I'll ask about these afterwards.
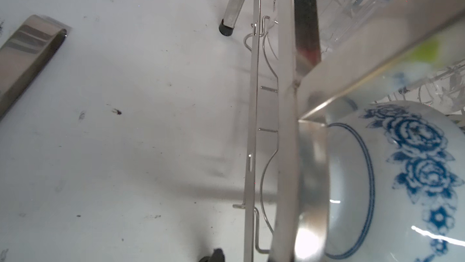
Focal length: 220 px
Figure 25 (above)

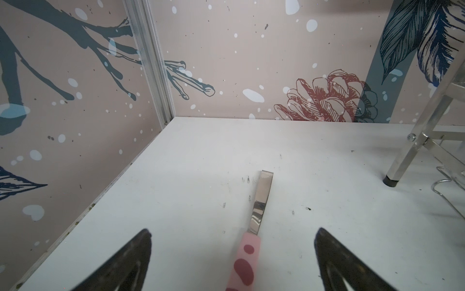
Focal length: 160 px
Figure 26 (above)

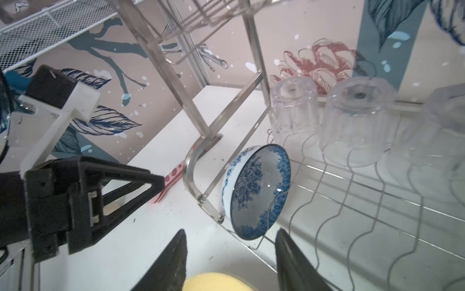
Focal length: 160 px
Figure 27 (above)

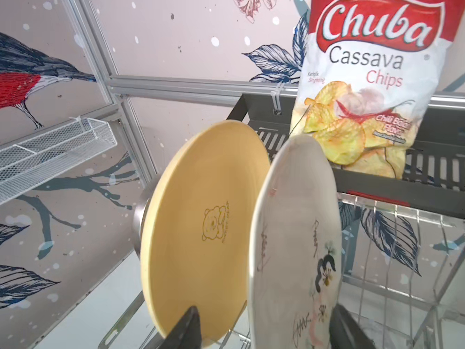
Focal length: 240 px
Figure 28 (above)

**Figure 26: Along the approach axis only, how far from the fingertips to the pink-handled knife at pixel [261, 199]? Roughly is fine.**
The approach-axis offset between the TCP and the pink-handled knife at pixel [261, 199] is 11 cm.

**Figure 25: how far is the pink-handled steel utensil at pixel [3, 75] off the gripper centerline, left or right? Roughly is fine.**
To line the gripper up with the pink-handled steel utensil at pixel [3, 75], it needs to move 17 cm left.

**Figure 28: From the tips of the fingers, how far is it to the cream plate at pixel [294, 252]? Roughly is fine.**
The cream plate at pixel [294, 252] lies roughly 12 cm from the fingertips.

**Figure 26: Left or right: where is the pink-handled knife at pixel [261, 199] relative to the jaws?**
Relative to the gripper, the pink-handled knife at pixel [261, 199] is on the right.

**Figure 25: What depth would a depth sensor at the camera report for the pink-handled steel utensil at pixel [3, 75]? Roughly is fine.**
Relative to the camera, the pink-handled steel utensil at pixel [3, 75] sits at a depth of 15 cm.

